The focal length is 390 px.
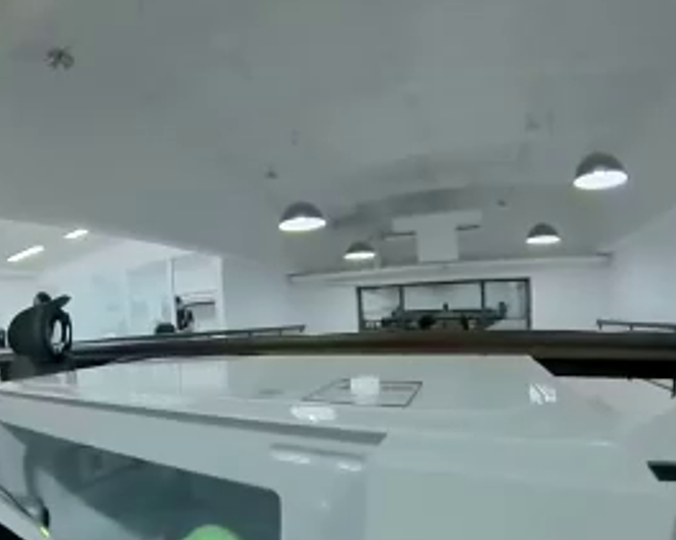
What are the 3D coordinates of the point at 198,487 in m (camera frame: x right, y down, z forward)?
(-0.171, 0.287, 0.437)

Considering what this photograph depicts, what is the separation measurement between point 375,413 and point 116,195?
403.3 cm

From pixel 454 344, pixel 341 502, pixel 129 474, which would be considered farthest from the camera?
pixel 454 344

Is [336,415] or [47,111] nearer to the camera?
[336,415]

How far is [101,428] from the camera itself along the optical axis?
171 mm

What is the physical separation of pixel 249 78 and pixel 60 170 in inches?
74.58

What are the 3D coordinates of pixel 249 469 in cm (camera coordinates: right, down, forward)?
(-3.1, 7.9, 13.9)

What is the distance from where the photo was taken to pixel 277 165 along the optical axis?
15.982 ft

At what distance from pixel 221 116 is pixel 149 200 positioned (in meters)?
1.132

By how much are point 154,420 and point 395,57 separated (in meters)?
4.153

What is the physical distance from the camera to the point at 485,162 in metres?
5.410

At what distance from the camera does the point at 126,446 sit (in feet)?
0.534

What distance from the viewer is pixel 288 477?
13.4 cm

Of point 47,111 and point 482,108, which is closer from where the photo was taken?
point 47,111

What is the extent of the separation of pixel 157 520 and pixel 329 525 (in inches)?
14.74

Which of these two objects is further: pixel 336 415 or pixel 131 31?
pixel 131 31

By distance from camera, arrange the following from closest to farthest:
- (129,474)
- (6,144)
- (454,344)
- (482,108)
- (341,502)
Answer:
(341,502), (129,474), (454,344), (6,144), (482,108)

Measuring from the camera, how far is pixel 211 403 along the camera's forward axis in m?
0.166

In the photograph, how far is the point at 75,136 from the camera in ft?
9.514

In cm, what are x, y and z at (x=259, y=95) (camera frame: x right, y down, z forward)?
(-65.6, -170.4, 379.9)

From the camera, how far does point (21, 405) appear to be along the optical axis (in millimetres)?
205

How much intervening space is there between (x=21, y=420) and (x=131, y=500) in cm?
23.3

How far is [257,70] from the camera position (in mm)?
3508
